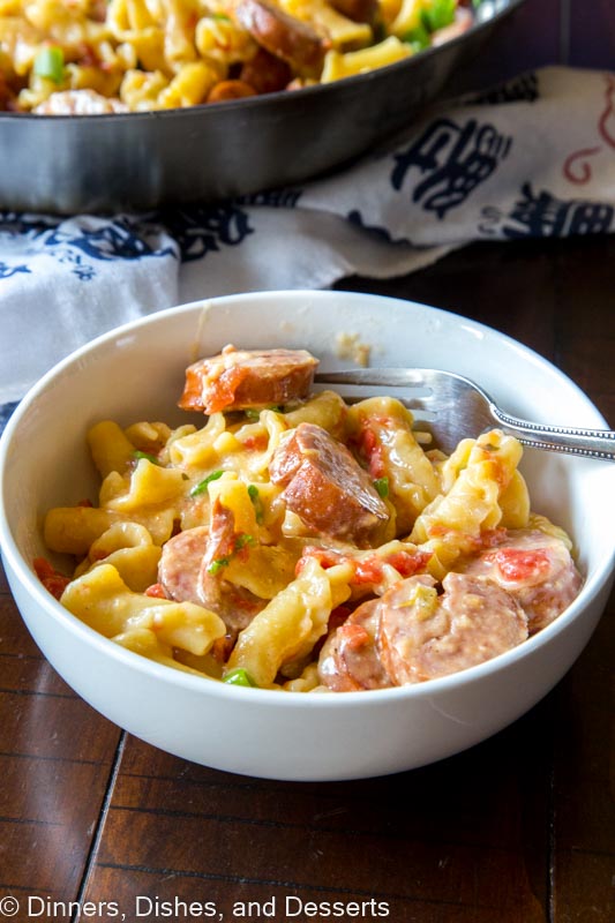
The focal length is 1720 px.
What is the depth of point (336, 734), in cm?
37.7
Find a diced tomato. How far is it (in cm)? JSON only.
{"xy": [520, 563], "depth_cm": 41.8}
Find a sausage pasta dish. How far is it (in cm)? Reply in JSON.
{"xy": [307, 539], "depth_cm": 43.9}
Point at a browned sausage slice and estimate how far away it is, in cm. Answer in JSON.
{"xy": [445, 627], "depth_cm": 39.8}
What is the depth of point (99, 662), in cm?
38.5
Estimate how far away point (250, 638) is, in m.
0.408
